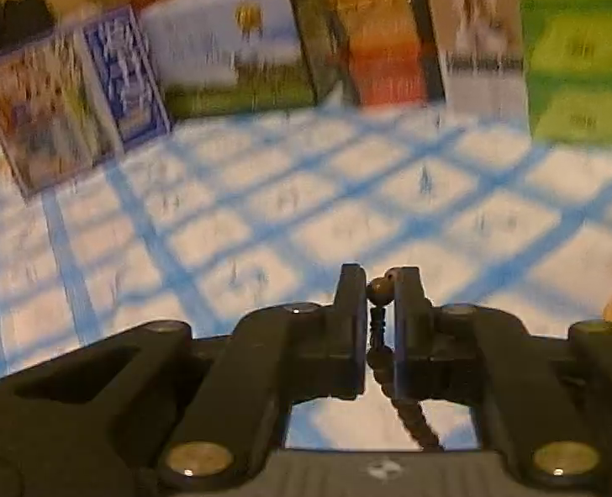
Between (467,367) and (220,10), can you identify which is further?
(220,10)

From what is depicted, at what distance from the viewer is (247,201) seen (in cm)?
75.1

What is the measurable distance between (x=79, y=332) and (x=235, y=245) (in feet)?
0.634

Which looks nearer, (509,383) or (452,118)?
(509,383)

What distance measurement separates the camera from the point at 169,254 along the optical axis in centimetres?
69.3

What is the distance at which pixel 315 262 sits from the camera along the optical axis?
612 mm

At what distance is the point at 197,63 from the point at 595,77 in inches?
24.64

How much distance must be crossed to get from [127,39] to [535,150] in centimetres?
65.1

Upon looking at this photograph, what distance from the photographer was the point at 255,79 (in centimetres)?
95.1

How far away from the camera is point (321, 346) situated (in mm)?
103

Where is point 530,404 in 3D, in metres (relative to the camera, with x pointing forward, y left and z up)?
(0.073, -0.027, -0.020)

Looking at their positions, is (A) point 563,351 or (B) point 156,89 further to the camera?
(B) point 156,89

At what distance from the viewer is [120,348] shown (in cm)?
9.2

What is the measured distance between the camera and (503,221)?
22.75 inches

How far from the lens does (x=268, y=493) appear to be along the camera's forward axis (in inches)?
2.44

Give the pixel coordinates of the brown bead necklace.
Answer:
(385,375)

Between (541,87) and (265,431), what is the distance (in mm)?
665

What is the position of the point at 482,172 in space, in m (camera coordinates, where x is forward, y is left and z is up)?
(0.661, -0.191, 0.080)
